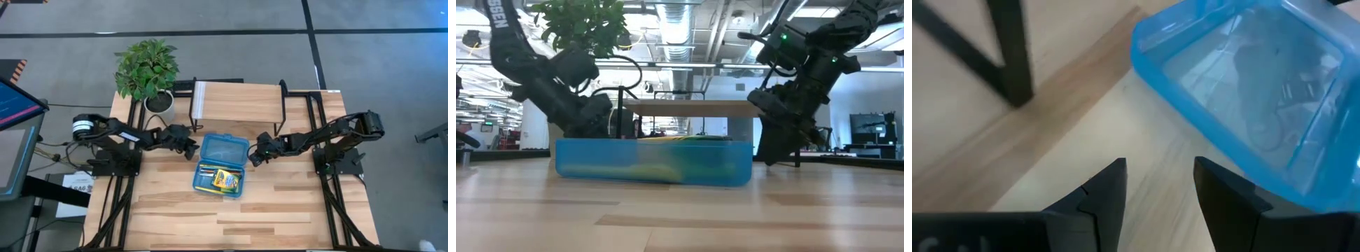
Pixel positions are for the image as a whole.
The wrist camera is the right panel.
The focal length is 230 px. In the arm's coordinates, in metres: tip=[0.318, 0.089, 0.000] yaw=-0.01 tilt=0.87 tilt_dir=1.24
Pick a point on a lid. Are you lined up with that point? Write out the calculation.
Lid: at (1248, 105)
Going straight down, the gripper lands at: (1152, 172)
Gap right in the picture ≈ 0.074 m
Gap up in the picture ≈ 0.055 m
Picture right, in the arm's axes = (cos(yaw), sin(yaw)) = (cos(-0.01), sin(-0.01)) = (1.000, -0.010)
Picture up, in the arm's axes = (-sin(yaw), cos(yaw)) = (0.010, 1.000)
Move = gap right × picture right + gap up × picture up = 0.074 × (1.000, -0.010) + 0.055 × (0.010, 1.000) = (0.075, 0.054) m
Goal = tip + move = (0.318, 0.089) + (0.075, 0.054) = (0.393, 0.143) m
Length of the move = √(0.075² + 0.054²) = 0.092 m
Lined up (within 0.02 m)? 0.092 ≥ 0.02, so no
